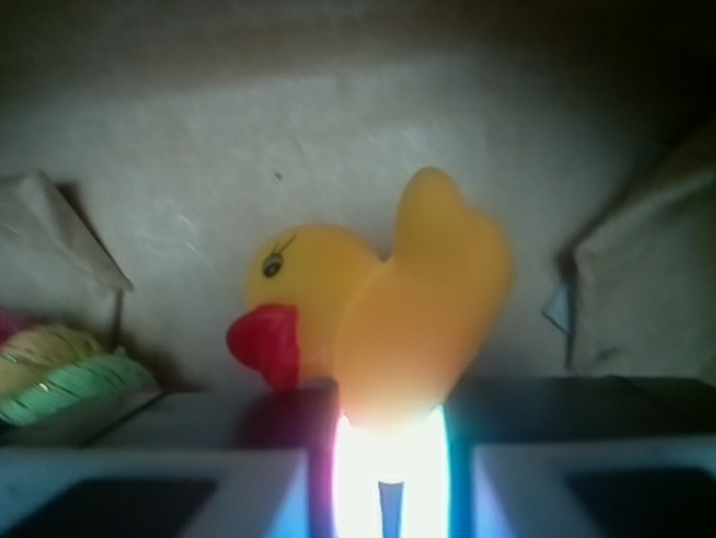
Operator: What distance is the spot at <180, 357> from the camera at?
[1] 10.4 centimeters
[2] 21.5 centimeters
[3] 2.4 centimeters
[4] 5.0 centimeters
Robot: 1
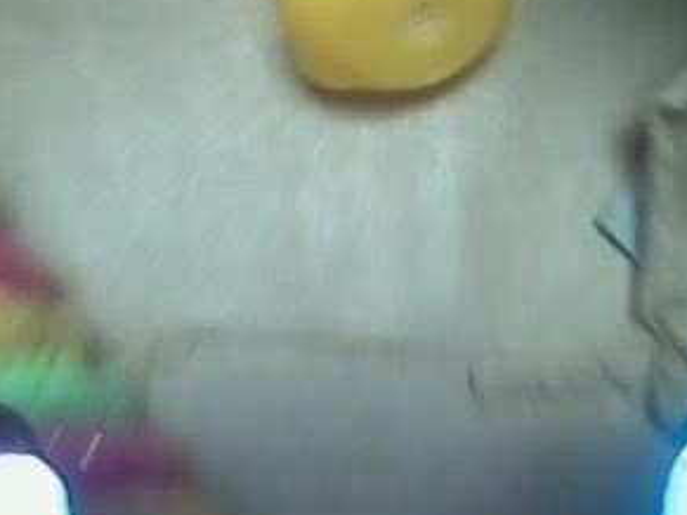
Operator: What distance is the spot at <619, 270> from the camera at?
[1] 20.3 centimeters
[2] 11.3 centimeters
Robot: 2
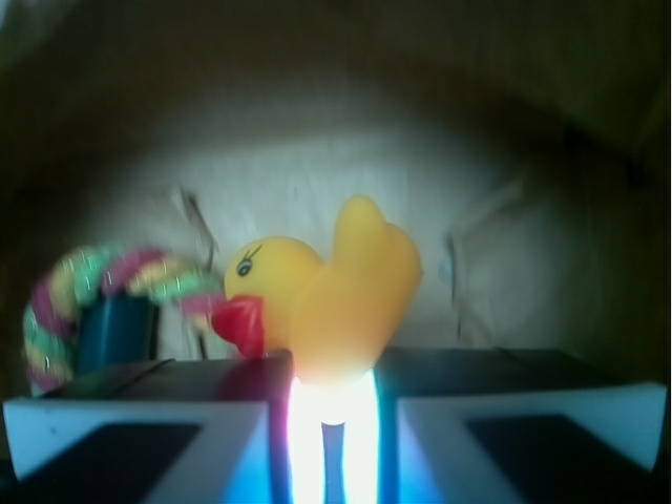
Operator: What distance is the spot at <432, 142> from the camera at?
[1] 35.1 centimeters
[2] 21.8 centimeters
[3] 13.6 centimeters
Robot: 3
